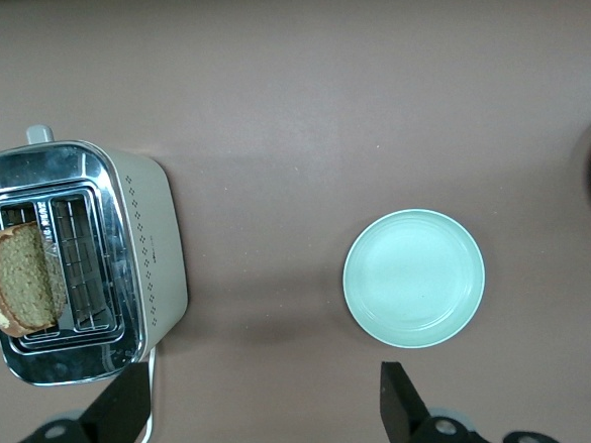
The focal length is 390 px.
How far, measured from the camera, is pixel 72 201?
0.404m

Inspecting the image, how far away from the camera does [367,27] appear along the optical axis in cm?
54.7

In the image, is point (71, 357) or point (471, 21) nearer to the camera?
point (71, 357)

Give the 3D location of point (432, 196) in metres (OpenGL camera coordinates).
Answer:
(0.197, 0.036, -0.563)

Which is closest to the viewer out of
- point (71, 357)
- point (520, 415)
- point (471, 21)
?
point (71, 357)

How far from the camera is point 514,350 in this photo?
0.579 metres

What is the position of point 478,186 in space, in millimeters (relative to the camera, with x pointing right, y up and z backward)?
(262, 51, -562)

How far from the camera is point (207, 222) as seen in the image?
567mm

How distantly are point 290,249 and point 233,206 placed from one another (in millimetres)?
103

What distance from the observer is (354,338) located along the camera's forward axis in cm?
57.8

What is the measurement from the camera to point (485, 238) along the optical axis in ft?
1.862

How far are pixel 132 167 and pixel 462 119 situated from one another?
1.458 feet

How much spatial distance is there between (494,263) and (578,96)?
26.3 centimetres

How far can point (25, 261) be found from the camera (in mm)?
375

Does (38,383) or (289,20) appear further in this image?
(289,20)

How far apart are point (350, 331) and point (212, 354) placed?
8.16 inches

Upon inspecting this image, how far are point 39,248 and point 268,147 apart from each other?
30.7 centimetres

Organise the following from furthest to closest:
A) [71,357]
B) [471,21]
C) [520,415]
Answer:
[520,415]
[471,21]
[71,357]

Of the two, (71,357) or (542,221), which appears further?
(542,221)

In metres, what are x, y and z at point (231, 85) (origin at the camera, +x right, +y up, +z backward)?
(-0.090, 0.193, -0.553)

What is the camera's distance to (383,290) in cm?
56.7

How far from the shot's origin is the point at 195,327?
57.8 centimetres

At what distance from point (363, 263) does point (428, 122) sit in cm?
22.2
